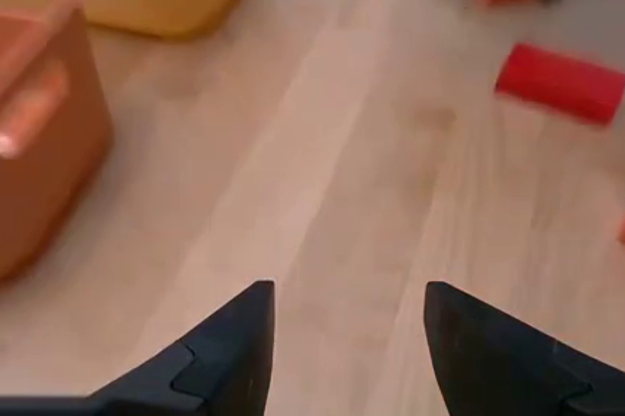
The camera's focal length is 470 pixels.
To move the red block seen at (551, 78) toward the frame edge it is already nearest, should the wrist yaw left or right?
Answer: Left.
Where should a robot be, left or right of the red block seen at (551, 78), to pull it away from the side edge of the picture it's nearest?
Answer: Left.
